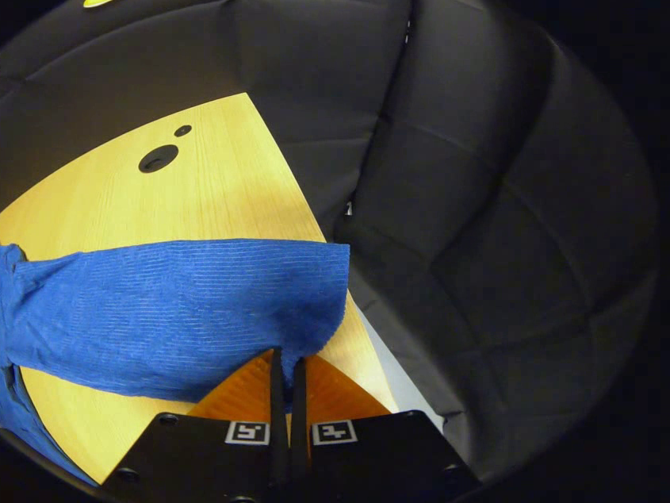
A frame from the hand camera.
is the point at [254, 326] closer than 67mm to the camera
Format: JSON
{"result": false}
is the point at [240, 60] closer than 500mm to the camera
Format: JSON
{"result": true}
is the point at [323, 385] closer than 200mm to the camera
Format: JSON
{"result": true}
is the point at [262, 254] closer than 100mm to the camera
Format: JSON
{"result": false}
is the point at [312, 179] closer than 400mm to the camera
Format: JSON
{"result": false}
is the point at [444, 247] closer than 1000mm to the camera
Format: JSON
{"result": true}
